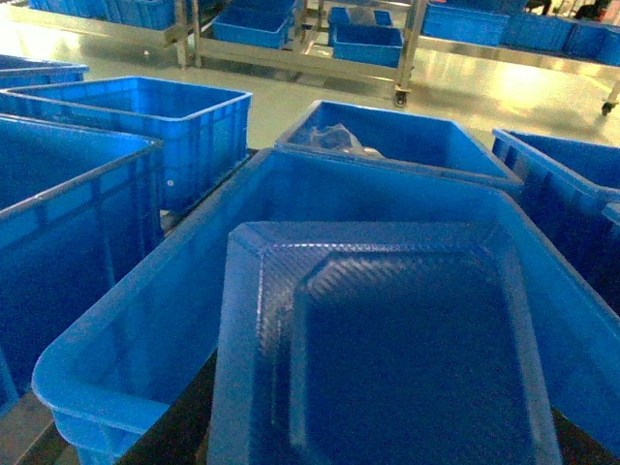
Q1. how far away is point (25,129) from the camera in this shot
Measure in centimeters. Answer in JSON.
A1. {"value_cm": 52.6}

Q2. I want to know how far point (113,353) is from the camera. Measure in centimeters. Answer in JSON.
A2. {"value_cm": 20.7}

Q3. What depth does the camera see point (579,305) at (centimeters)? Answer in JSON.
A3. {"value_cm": 29.9}

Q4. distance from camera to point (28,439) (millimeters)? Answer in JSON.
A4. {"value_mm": 283}

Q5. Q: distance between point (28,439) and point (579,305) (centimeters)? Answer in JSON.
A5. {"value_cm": 42.2}

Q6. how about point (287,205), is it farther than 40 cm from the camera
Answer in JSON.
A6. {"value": true}

